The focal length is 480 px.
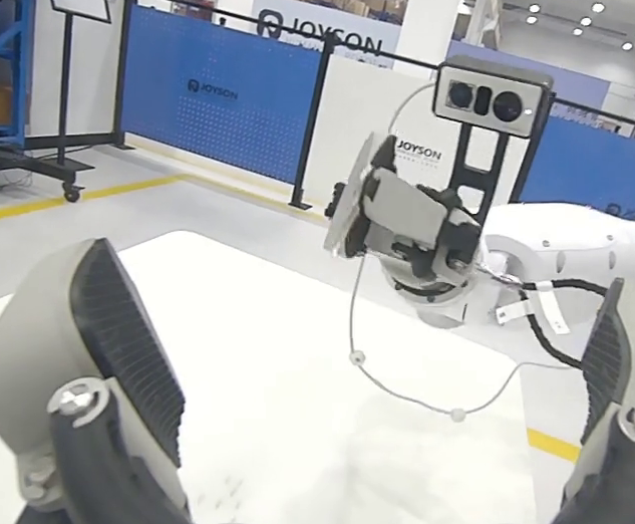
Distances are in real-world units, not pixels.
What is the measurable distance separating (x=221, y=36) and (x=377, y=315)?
332.4 cm

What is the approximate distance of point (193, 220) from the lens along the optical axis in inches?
113.64

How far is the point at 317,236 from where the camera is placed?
10.388ft

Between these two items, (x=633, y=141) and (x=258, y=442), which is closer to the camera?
(x=258, y=442)

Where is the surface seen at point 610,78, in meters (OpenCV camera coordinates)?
(3.591, -2.267, 5.424)

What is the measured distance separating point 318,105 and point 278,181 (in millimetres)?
643

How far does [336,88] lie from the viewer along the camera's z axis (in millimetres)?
3320

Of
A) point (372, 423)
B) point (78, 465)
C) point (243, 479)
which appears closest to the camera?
point (78, 465)

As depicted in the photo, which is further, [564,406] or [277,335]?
[564,406]

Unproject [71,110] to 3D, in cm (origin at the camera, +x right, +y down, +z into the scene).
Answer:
(-168.2, -103.6, 345.1)

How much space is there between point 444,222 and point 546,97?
10.0 cm

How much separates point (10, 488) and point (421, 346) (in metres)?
0.493

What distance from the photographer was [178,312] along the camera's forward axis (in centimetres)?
60.3

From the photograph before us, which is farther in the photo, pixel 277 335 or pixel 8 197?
pixel 8 197

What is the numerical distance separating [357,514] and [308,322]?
302 millimetres

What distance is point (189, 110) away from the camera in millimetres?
3724

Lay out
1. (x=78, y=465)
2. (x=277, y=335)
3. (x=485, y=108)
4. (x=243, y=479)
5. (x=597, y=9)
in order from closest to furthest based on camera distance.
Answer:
(x=78, y=465), (x=485, y=108), (x=243, y=479), (x=277, y=335), (x=597, y=9)

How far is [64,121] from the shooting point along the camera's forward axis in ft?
10.095

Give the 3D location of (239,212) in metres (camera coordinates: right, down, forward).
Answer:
(-0.506, -0.326, 3.221)

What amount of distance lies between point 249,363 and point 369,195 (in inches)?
14.86

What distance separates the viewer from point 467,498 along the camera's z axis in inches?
17.02

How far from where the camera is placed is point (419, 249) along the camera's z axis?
0.783 feet

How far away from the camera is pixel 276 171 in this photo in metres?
3.639
